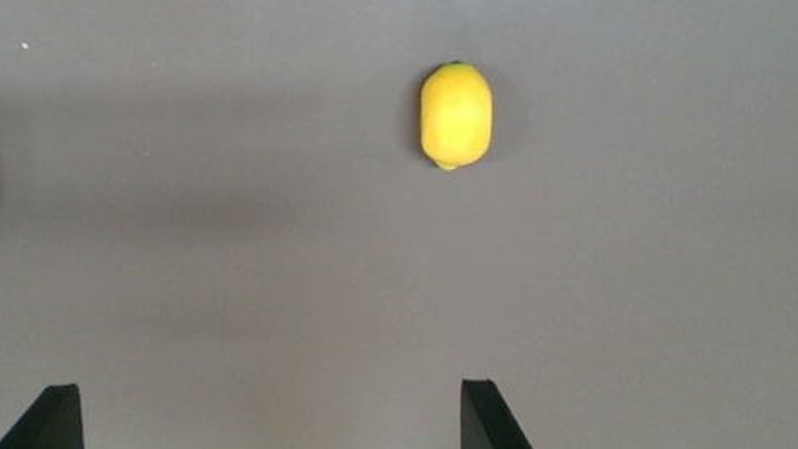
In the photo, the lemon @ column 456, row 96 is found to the right of the gripper.
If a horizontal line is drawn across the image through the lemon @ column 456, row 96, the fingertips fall below it.
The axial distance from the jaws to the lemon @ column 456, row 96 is 0.365 m.
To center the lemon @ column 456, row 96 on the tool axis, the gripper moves 0.128 m right and 0.068 m up.
